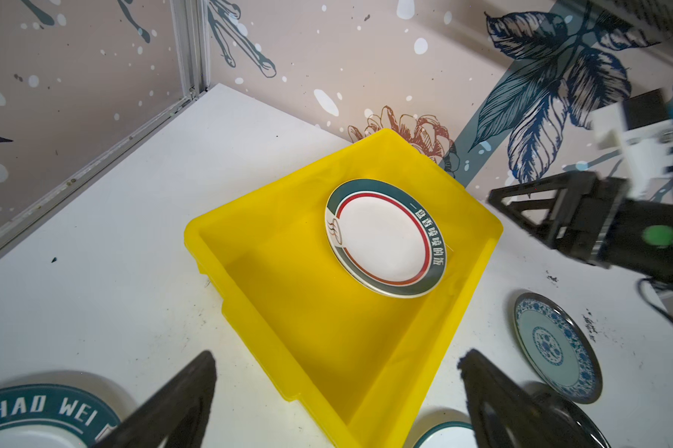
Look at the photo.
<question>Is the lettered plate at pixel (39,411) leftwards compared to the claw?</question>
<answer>yes</answer>
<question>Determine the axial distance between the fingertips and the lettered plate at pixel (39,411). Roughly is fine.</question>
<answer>about 5 centimeters</answer>
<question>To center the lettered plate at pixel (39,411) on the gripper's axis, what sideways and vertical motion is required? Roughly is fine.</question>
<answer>left 23 centimeters, then down 13 centimeters</answer>
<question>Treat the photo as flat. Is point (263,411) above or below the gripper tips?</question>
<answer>below</answer>
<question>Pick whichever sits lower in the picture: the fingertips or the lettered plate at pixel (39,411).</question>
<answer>the lettered plate at pixel (39,411)</answer>
